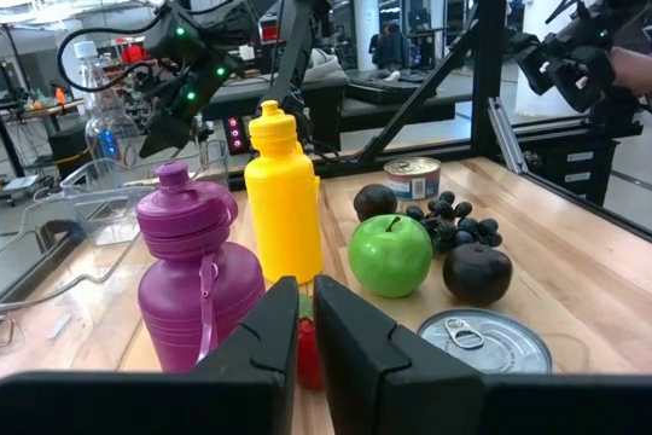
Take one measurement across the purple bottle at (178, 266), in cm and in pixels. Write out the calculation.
Real size ≈ 5.5 cm
Endpoints: (142, 280), (236, 244)
Apparent size = √((236 - 142)² + (280 - 244)²) = 101 px
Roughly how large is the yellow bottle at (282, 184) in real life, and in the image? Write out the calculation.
Real size ≈ 19.5 cm
Endpoints: (267, 102), (300, 281)
Apparent size = √((300 - 267)² + (281 - 102)²) = 182 px
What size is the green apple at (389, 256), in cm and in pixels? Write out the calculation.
Real size ≈ 7.6 cm
Endpoints: (349, 256), (431, 256)
Apparent size = 431 - 349 = 82 px
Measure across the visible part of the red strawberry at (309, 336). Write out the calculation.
Real size ≈ 6.7 cm
Endpoints: (309, 299), (309, 388)
Apparent size = 388 - 299 = 89 px
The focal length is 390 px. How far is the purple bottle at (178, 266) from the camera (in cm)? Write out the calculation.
Distance from the camera = focal length · real size / apparent size = 390 · 5.5 / 101 = 21.2 cm
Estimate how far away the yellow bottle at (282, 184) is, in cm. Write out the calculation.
Distance from the camera = focal length · real size / apparent size = 390 · 19.5 / 182 = 41.8 cm
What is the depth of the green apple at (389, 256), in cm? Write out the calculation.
Distance from the camera = focal length · real size / apparent size = 390 · 7.6 / 82 = 36.1 cm
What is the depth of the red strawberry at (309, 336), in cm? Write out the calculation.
Distance from the camera = focal length · real size / apparent size = 390 · 6.7 / 89 = 29.4 cm
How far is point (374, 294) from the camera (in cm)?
39.8
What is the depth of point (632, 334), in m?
0.302
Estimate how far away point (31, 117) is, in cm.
427.0
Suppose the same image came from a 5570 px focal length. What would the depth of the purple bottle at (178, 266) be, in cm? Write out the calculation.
Distance from the camera = focal length · real size / apparent size = 5570 · 5.5 / 101 = 303.3 cm
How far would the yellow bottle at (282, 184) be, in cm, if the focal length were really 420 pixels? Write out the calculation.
Distance from the camera = focal length · real size / apparent size = 420 · 19.5 / 182 = 45.0 cm
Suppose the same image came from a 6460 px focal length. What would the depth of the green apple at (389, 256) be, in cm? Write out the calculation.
Distance from the camera = focal length · real size / apparent size = 6460 · 7.6 / 82 = 598.7 cm
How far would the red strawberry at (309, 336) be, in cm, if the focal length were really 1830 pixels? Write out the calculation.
Distance from the camera = focal length · real size / apparent size = 1830 · 6.7 / 89 = 137.8 cm
